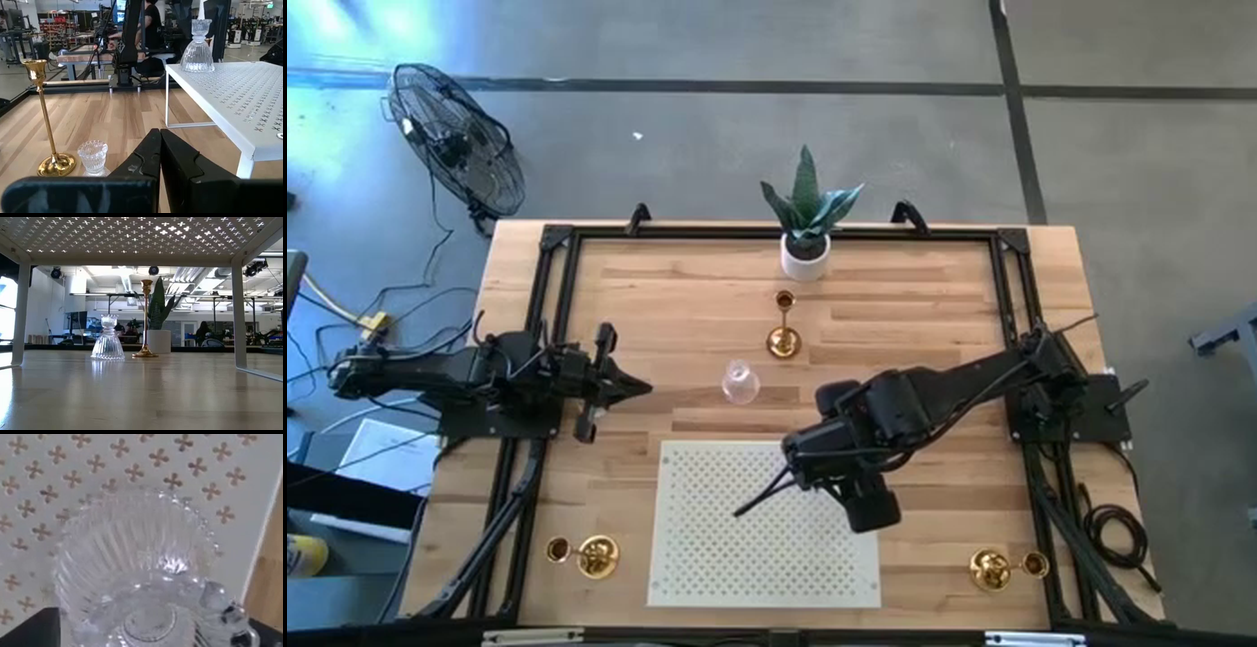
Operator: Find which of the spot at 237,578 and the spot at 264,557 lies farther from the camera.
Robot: the spot at 264,557
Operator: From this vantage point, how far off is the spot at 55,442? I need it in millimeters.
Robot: about 160 mm
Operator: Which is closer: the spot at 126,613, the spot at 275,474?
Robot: the spot at 126,613
